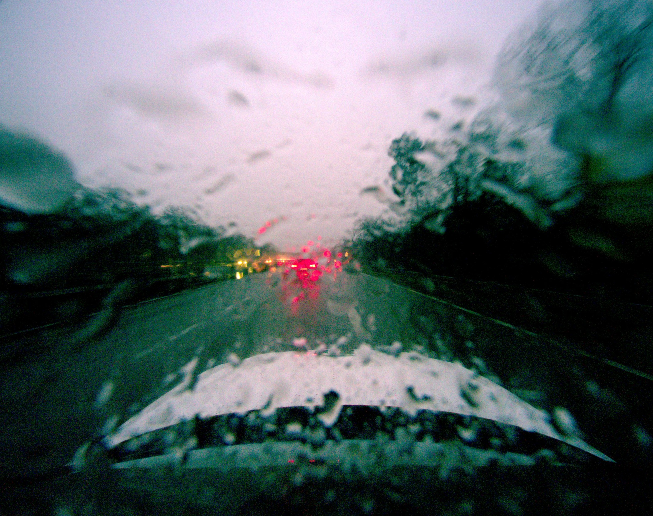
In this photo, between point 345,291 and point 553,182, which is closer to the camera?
point 553,182

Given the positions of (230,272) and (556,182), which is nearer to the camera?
(556,182)

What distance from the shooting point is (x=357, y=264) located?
50.4 m

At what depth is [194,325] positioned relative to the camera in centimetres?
572

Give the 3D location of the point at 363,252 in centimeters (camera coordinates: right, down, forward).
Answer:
(663, -88, 5013)

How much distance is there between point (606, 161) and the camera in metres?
5.14

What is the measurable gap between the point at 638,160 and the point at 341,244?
4573 cm

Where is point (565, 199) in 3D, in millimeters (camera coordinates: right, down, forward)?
(5302, -1276, 5515)

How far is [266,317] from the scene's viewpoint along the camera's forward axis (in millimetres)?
6457

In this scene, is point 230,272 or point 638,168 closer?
point 638,168

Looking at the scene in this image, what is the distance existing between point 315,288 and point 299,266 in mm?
1772

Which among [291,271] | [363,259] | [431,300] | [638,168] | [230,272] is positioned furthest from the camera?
[363,259]

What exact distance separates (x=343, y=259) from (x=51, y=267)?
146ft

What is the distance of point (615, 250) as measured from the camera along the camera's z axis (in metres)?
5.12

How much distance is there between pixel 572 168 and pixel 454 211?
20.4m

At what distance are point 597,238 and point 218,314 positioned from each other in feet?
30.4

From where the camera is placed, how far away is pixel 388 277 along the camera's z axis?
18542 millimetres

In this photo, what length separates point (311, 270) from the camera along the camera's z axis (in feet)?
52.7

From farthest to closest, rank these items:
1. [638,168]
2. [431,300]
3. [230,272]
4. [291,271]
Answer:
[230,272]
[291,271]
[431,300]
[638,168]

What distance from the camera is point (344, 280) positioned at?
5048cm

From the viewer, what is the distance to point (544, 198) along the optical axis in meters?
5.70

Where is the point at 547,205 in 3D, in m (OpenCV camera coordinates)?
(5.06, -1.17, 5.73)

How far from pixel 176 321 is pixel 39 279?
5.52 meters
